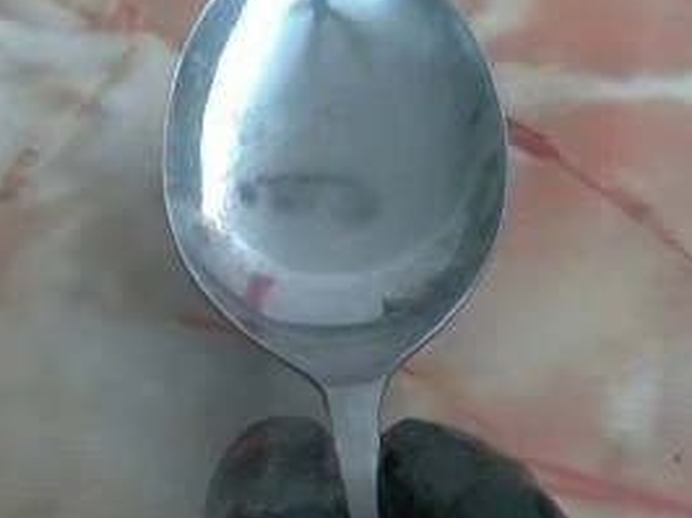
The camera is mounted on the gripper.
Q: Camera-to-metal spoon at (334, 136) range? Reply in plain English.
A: Judging by eye, the metal spoon at (334, 136) is 0.139 metres from the camera.
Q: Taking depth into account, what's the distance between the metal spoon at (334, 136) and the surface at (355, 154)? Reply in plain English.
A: Taking depth into account, the metal spoon at (334, 136) and the surface at (355, 154) are 0.004 metres apart.
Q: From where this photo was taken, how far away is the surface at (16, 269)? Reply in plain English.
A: The range from the camera to the surface at (16, 269) is 0.155 metres.
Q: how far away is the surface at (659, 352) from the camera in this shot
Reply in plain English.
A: Along the camera's viewing axis, the surface at (659, 352) is 0.143 metres out.
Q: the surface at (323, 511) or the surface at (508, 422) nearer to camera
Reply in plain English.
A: In this photo, of the surface at (323, 511) and the surface at (508, 422), the one closer to the camera is the surface at (323, 511).
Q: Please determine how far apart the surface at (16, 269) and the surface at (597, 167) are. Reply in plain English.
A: A straight line from the surface at (16, 269) to the surface at (597, 167) would be 0.089 metres long.
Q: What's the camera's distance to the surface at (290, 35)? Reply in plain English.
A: The distance between the lens and the surface at (290, 35) is 0.141 metres.
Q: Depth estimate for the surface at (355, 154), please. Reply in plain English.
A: From the lens, the surface at (355, 154) is about 0.139 metres away.
